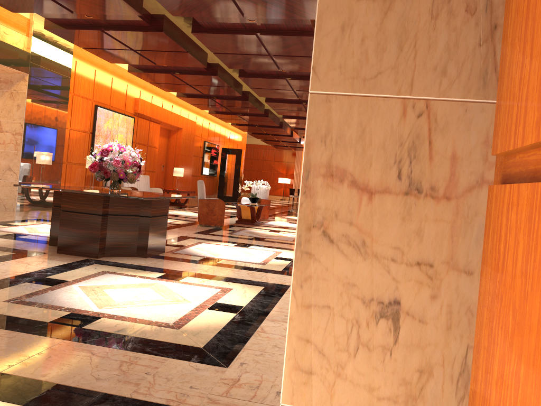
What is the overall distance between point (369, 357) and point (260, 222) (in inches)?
442

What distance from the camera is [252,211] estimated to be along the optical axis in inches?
439

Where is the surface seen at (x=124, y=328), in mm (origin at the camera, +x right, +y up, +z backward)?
(-941, -929, -3027)

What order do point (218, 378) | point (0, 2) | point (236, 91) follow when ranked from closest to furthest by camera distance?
point (218, 378), point (0, 2), point (236, 91)

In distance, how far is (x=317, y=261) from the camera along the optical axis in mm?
883

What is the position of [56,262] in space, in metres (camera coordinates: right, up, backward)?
(-2.22, -0.81, -4.86)

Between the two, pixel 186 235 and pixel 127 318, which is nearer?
pixel 127 318

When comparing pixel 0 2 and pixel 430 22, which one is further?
pixel 0 2

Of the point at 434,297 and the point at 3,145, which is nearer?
the point at 434,297

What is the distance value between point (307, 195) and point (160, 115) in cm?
1481

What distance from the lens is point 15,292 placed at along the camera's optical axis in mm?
3605

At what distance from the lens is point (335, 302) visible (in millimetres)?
875

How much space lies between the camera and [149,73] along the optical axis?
10.7 m

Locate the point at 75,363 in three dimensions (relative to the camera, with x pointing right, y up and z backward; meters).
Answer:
(-1.00, -0.92, -2.41)

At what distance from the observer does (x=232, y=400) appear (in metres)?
2.16

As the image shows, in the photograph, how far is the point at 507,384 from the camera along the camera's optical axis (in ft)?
1.98

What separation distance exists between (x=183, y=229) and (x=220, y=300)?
520 cm

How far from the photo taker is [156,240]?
5.79m

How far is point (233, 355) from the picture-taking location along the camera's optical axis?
273cm

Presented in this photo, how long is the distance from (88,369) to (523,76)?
2384 millimetres

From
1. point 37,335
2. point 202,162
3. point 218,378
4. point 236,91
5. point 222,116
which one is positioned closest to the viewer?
point 218,378

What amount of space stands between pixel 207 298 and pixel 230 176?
20.3m

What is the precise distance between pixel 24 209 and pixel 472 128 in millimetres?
10194
